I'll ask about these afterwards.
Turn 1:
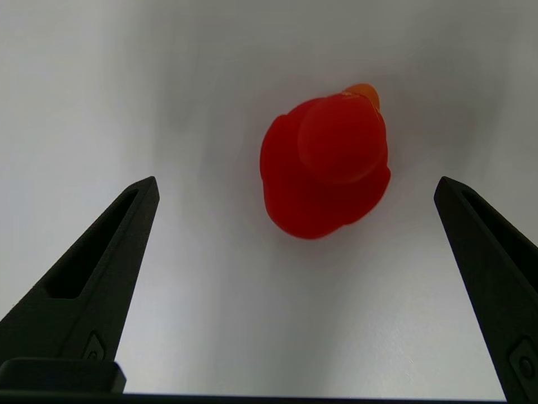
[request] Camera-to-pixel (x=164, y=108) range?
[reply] 6.9 inches.
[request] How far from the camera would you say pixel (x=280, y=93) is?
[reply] 6.8 inches.
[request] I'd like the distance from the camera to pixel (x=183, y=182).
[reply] 6.9 inches.
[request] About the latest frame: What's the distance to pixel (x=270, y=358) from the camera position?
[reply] 6.9 inches.
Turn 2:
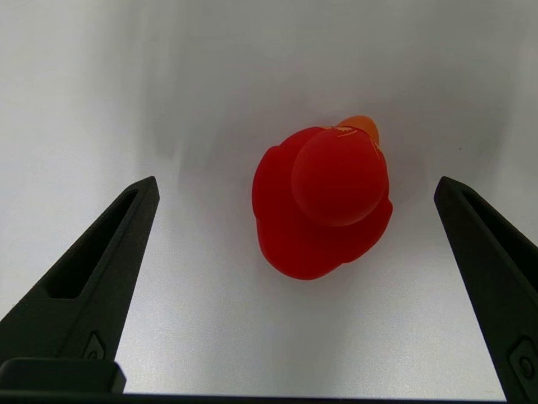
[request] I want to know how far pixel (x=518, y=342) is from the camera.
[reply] 3.3 inches.
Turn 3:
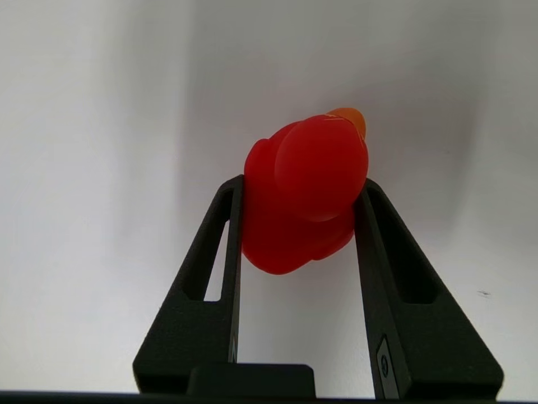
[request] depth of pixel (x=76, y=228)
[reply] 7.0 inches.
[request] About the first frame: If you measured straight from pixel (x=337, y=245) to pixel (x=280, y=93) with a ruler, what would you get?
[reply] 3.0 inches.
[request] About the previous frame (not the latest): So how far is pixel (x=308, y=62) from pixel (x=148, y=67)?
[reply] 2.9 inches.
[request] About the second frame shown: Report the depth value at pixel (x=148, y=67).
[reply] 6.5 inches.
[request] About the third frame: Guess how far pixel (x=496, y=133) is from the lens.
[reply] 6.7 inches.
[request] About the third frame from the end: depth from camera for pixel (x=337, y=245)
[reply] 6.8 inches.
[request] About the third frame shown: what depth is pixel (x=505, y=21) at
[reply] 6.6 inches.
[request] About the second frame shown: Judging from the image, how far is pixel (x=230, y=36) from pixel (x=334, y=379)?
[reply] 6.4 inches.
